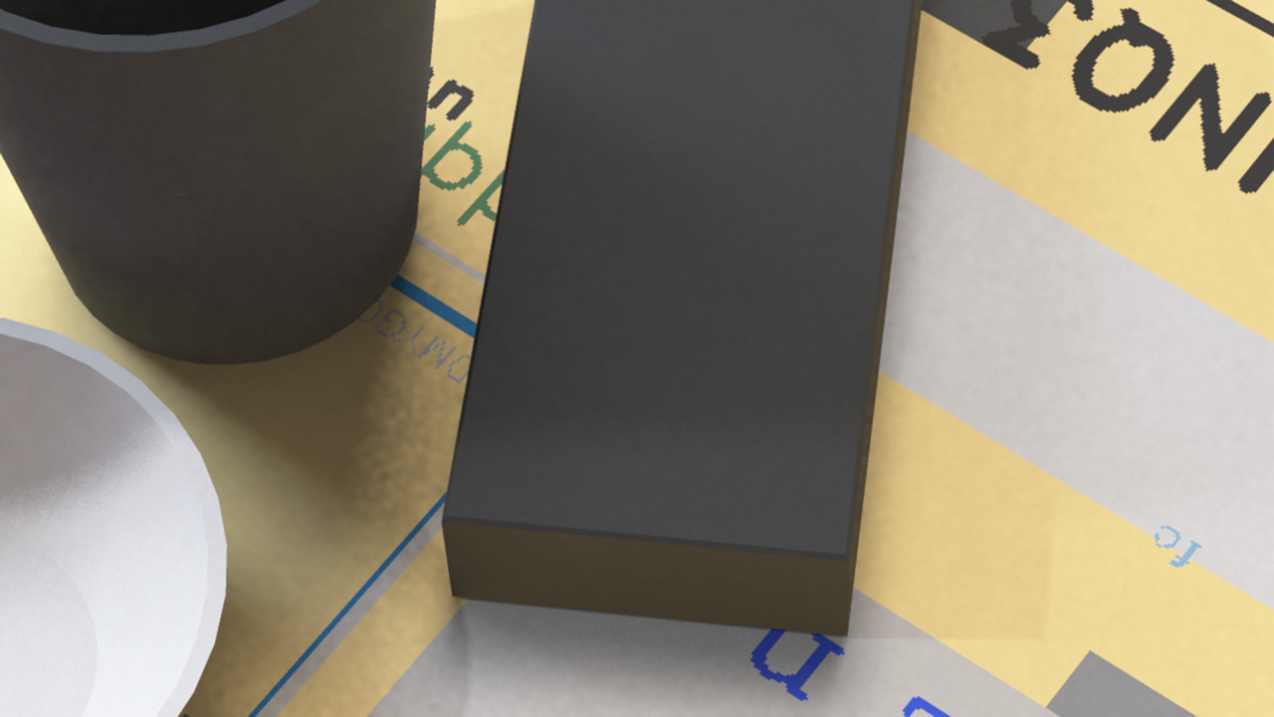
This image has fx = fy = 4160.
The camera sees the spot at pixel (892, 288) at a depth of 716mm.
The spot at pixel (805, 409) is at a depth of 673mm.
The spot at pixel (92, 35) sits 615mm from the camera.
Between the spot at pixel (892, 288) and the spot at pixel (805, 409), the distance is 51mm.
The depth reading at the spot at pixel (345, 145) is 660mm.
